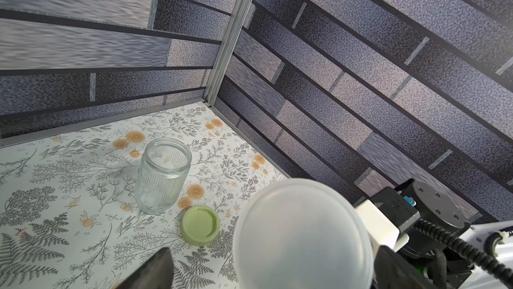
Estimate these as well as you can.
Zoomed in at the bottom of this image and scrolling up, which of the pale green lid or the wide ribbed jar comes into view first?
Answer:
the pale green lid
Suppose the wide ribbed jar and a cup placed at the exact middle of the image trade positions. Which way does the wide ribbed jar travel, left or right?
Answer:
right
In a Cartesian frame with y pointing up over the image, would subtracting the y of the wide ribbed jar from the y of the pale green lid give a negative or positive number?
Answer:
negative
